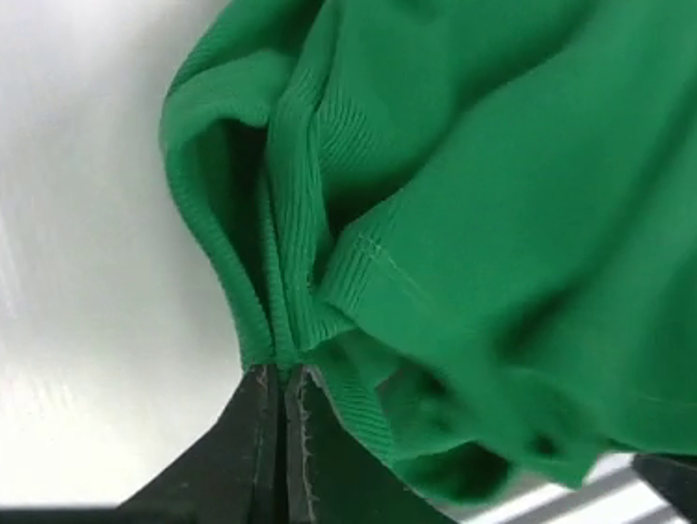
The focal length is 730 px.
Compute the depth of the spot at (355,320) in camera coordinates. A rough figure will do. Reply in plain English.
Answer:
About 17 centimetres from the camera.
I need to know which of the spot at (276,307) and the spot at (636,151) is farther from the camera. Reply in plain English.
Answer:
Looks like the spot at (636,151).
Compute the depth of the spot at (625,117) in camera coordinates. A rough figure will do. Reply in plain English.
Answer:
Estimated at 21 centimetres.
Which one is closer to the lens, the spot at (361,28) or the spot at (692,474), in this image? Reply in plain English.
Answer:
The closer one is the spot at (361,28).
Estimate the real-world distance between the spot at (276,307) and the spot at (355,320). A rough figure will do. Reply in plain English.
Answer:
roughly 2 centimetres
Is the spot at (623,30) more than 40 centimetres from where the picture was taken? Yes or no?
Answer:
No.
